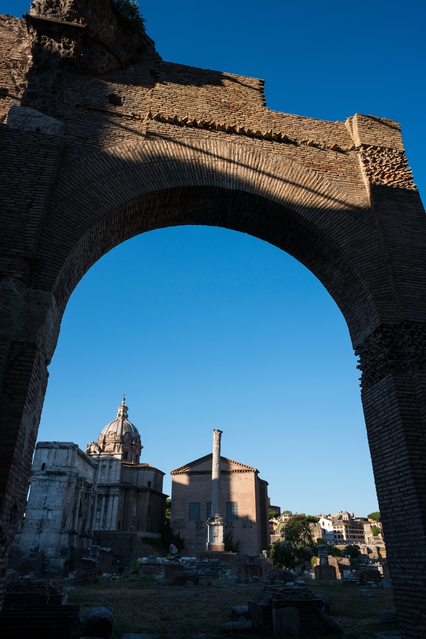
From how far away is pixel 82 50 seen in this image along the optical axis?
703 centimetres

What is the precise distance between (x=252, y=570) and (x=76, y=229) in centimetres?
1858

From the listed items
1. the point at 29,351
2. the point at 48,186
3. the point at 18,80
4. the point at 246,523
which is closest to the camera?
the point at 29,351

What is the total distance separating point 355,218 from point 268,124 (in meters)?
2.26

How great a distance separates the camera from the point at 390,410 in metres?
5.50

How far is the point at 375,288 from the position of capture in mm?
6172

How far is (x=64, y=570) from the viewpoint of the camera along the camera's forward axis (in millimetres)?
20984

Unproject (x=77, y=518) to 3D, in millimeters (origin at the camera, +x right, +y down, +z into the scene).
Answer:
(-9460, 13929, 30609)

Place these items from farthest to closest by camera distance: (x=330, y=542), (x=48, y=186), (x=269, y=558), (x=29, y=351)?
(x=330, y=542) → (x=269, y=558) → (x=48, y=186) → (x=29, y=351)

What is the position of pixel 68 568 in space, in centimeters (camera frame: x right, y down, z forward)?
(-705, 1214, 2133)

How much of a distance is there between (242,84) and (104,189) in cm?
358

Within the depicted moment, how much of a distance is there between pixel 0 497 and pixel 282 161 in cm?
604

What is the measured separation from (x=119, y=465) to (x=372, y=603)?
3301cm

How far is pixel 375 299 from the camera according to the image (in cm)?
609

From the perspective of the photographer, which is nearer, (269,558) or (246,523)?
(269,558)

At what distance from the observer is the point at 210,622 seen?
8.09 metres

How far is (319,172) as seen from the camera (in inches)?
282

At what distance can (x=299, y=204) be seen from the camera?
22.5ft

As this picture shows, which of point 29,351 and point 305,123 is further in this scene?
point 305,123

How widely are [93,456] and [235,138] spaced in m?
40.8

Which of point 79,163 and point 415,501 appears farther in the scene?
point 79,163

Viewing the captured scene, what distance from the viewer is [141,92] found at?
7.19 meters

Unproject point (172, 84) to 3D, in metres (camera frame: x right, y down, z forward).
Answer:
(-0.68, -3.97, 7.40)
